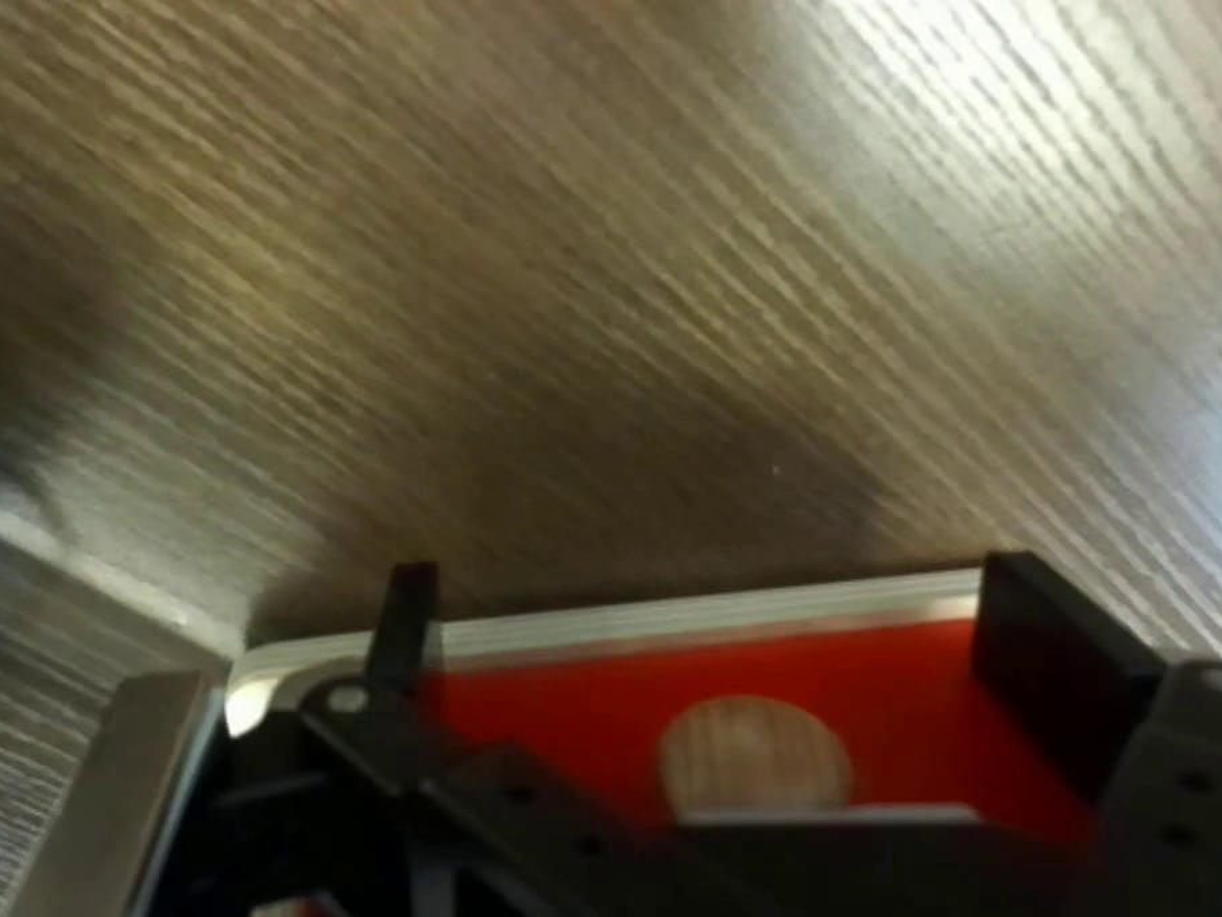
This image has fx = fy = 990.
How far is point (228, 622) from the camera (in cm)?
17.5
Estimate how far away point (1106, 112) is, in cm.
14.9
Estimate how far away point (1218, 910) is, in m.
0.073
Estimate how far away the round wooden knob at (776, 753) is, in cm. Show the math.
Real span: about 2.7 cm
Edge pixels: (659, 764), (841, 747)
Span in the image = sqrt((841 - 659)^2 + (764 - 747)^2) = 183 px
Depth = focal length * real span / span in the image = 990 * 2.7 / 183 = 14.6 cm
